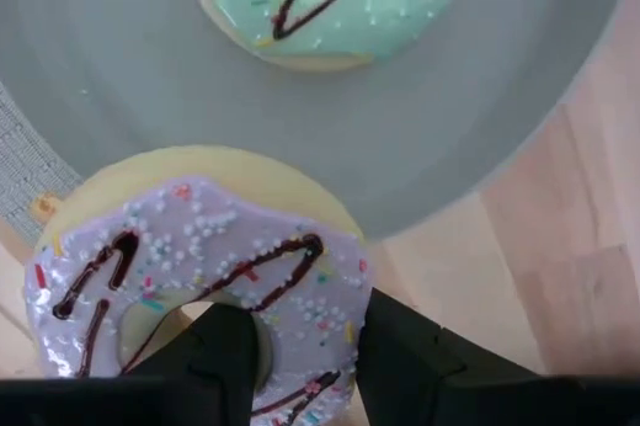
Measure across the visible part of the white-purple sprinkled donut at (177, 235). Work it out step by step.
True span ≈ 6.7 cm
Edges: (45, 231), (358, 331)
Span in pixels = √((358 − 45)² + (331 − 231)²) = 329 px
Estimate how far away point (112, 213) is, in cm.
7.2
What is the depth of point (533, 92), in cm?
12.8
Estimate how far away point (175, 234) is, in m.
0.07
